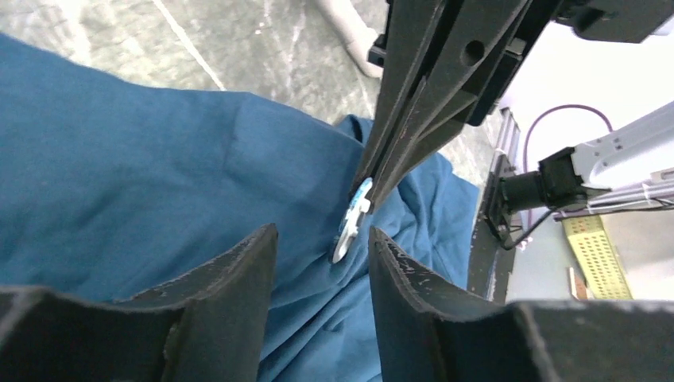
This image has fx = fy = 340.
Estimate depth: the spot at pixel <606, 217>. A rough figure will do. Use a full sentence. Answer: The distance between the camera and the spot at pixel <606, 217> comes out to 1022 millimeters.
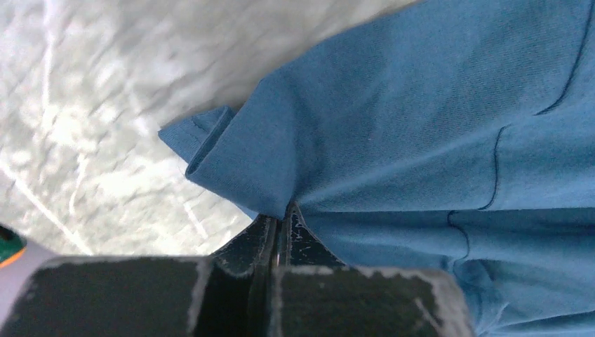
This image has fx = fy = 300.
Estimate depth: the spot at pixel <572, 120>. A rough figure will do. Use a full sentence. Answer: The distance between the camera and the spot at pixel <572, 120> comes out to 114 millimeters.
